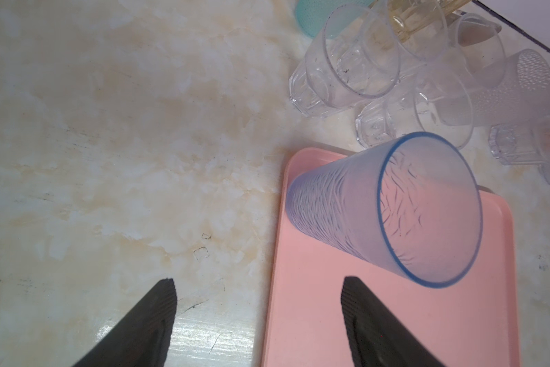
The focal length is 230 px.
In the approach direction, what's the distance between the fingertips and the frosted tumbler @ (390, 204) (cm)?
Approximately 10.4 centimeters.

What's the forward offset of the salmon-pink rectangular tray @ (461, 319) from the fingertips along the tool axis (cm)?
Roughly 12.4 centimeters ahead of the tips.

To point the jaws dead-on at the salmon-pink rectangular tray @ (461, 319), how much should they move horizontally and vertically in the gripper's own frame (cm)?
Move 27.6 centimeters right and 23.0 centimeters down.

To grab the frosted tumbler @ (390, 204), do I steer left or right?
Right, I think.

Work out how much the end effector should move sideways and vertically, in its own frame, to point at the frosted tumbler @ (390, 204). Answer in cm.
Go 11.9 centimeters right and 3.6 centimeters down.

